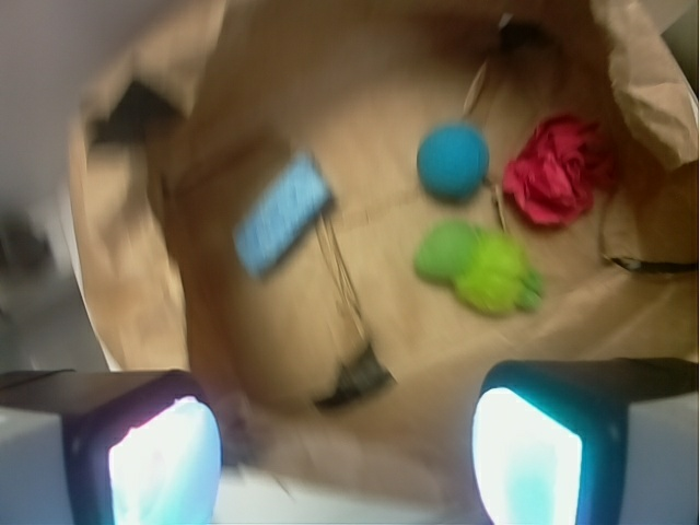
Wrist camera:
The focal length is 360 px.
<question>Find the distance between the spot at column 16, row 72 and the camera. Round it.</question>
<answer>approx. 23 cm</answer>
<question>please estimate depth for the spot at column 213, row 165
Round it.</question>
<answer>approx. 22 cm</answer>
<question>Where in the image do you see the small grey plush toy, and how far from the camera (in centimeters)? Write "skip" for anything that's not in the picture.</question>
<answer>skip</answer>
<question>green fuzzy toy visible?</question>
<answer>yes</answer>
